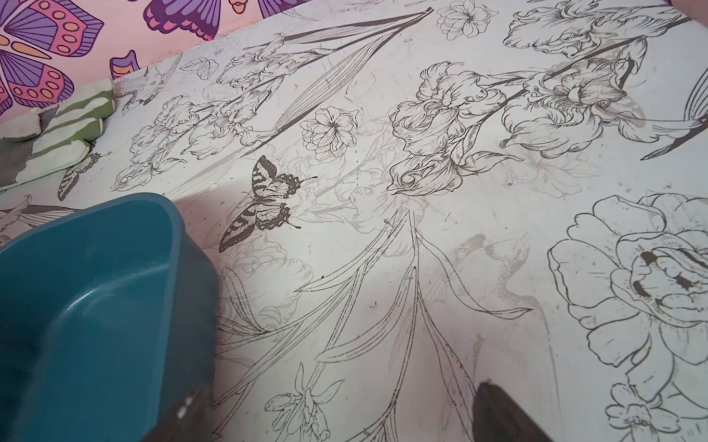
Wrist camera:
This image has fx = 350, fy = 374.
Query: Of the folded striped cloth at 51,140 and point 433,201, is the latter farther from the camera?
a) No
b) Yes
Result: a) No
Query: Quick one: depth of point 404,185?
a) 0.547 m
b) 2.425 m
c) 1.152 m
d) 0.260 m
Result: d) 0.260 m
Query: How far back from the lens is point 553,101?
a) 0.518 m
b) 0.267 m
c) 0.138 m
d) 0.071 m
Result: b) 0.267 m
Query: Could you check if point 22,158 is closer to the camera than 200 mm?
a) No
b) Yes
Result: a) No
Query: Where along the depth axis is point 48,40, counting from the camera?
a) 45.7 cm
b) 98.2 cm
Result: a) 45.7 cm
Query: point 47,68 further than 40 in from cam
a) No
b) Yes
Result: a) No
